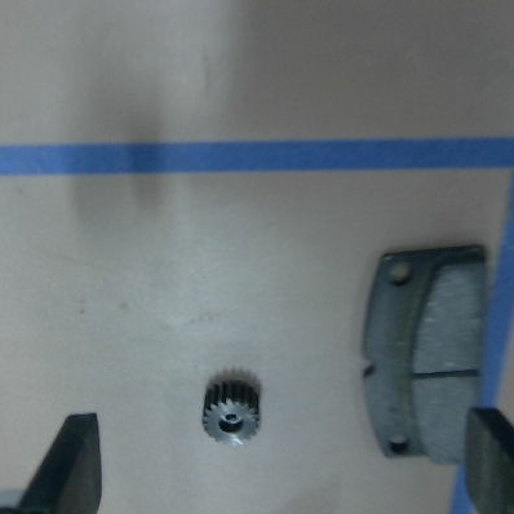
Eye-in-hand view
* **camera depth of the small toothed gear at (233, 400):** 22 cm
